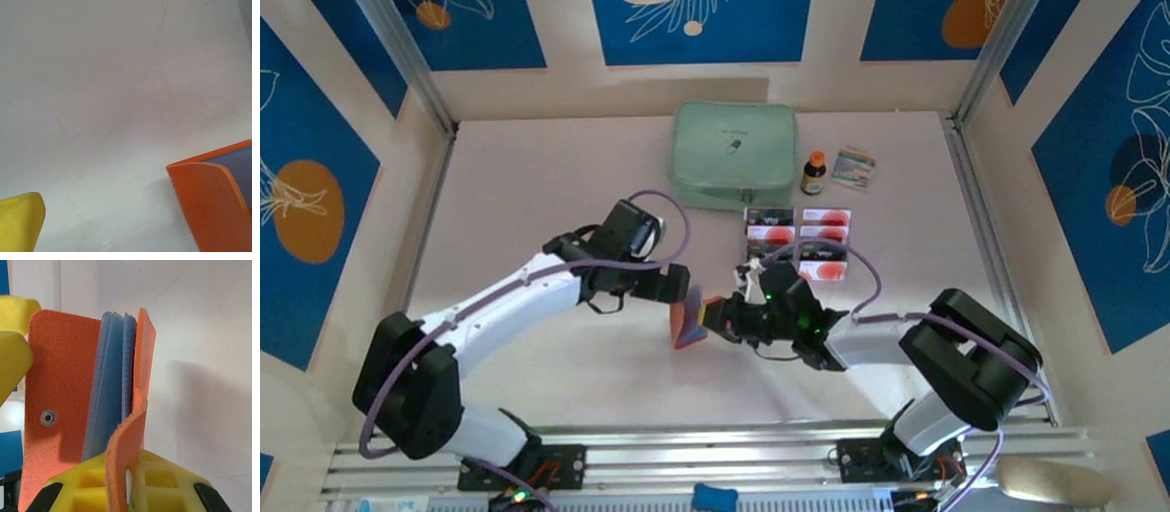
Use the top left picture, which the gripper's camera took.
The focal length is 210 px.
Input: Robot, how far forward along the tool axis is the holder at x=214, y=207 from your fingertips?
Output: Something like 0.8 inches.
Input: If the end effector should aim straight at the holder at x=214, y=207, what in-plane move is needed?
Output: Needs 1.6 inches right and 1.0 inches down to point at the holder at x=214, y=207.
